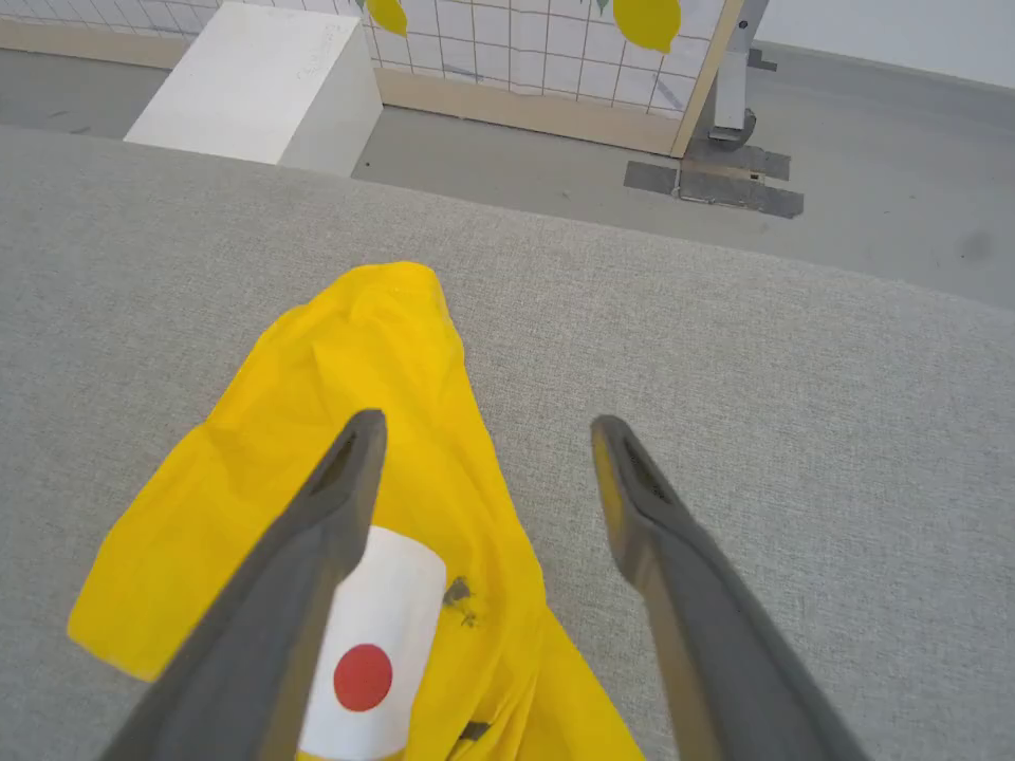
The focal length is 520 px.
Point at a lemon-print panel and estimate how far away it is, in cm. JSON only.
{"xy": [533, 41], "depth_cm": 66.4}
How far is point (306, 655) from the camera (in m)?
0.069
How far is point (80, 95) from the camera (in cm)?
88.9
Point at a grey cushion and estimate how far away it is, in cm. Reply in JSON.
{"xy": [4, 318], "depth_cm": 28.1}
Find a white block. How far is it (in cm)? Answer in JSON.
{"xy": [258, 85], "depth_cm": 66.7}
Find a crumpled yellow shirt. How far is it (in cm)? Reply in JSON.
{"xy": [321, 371], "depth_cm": 22.2}
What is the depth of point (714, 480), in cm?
23.4
